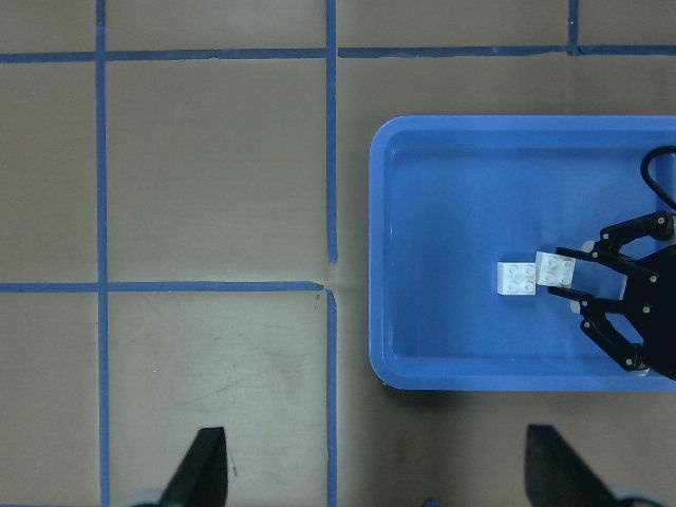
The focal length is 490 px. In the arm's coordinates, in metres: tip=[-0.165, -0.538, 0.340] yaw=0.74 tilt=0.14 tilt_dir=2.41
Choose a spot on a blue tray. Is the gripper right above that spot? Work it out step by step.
Blue tray: at (472, 192)
Spot straight below the gripper: (360, 319)
Offset right in the picture ≈ 0.117 m
Offset up in the picture ≈ 0.128 m
Picture right, in the arm's axes = (cos(yaw), sin(yaw)) = (cos(0.74), sin(0.74)) = (0.738, 0.674)
Picture up, in the arm's axes = (-sin(yaw), cos(yaw)) = (-0.674, 0.738)
Move = offset right × picture right + offset up × picture up = 0.117 × (0.738, 0.674) + 0.128 × (-0.674, 0.738) = (0.000, 0.173) m
New position = tip + move = (-0.165, -0.538) + (0.000, 0.173) = (-0.165, -0.365) m
Distance to move = √(0.000² + 0.173²) = 0.173 m
Lined up (within 0.02 m)? 0.173 ≥ 0.02, so no
